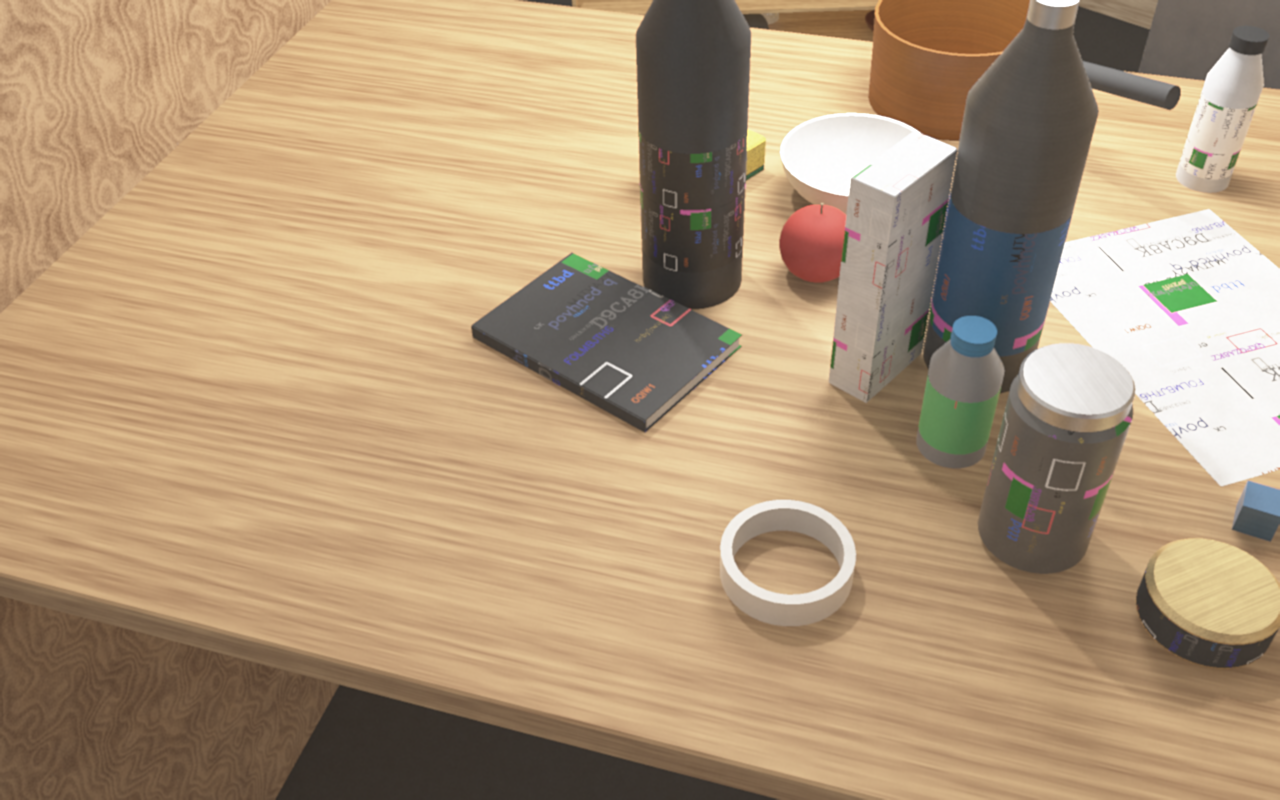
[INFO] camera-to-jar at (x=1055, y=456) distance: 766 millimetres
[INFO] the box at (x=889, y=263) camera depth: 885 millimetres
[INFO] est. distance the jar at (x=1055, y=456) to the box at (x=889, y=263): 195 millimetres
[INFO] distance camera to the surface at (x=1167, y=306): 1052 millimetres
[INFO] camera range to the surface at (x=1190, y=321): 1037 millimetres
